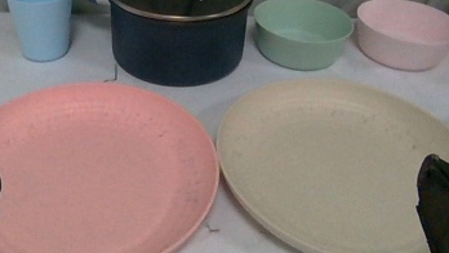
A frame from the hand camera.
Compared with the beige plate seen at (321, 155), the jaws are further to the left in the image.
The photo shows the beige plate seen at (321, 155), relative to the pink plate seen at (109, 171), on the right.
